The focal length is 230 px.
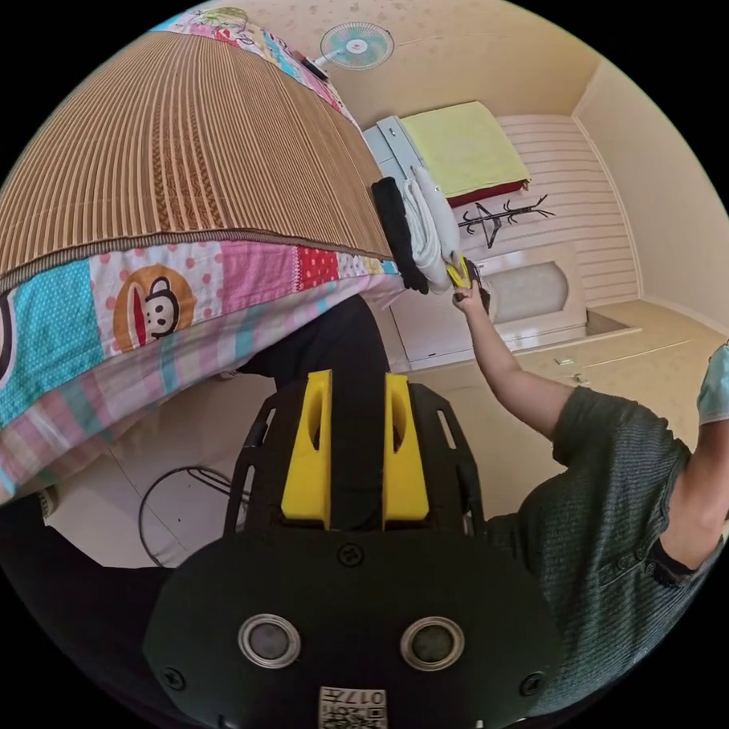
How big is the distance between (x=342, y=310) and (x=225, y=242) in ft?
0.900

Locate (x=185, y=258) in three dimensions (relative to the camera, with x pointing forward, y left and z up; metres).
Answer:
(0.159, 0.164, 0.101)

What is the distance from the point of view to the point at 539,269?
2.102 meters

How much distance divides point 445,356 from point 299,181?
109.60 inches

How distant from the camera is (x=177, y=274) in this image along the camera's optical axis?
0.505 feet

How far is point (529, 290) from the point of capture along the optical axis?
225.2cm

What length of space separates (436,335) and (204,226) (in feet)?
9.422

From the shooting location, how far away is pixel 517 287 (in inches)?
90.83

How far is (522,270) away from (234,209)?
2995 mm

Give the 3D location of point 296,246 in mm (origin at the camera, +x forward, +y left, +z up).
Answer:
(304, 99, 174)

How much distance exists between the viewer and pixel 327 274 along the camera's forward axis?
1.283 feet

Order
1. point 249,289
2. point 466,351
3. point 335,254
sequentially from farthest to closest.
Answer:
point 466,351, point 335,254, point 249,289

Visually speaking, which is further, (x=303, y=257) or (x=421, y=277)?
(x=421, y=277)

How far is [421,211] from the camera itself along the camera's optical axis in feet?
2.345

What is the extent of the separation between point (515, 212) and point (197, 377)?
9.465 ft

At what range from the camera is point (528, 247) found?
79.60 inches

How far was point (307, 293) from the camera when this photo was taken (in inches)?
14.11

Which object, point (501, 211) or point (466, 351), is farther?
point (466, 351)

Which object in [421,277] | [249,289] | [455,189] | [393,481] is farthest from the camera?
[455,189]

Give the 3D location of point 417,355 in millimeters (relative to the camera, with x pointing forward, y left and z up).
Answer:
(3011, -704, 129)

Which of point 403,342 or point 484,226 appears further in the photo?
point 403,342

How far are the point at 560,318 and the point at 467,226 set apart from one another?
1.592 m

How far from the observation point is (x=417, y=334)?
2924 millimetres
